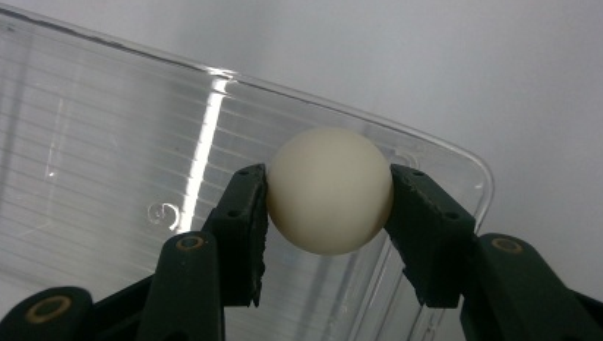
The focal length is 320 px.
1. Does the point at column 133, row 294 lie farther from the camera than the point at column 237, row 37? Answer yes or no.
no
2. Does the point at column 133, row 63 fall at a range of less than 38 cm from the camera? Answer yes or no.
yes
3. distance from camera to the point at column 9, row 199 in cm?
19.9
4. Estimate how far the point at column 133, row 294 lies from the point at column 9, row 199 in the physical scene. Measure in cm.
20.6
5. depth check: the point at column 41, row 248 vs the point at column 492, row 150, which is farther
point at column 41, row 248
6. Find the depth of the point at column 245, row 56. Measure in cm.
17.4
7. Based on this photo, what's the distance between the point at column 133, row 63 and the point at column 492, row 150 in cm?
20.3
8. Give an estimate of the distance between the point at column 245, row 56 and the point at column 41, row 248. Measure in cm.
17.9
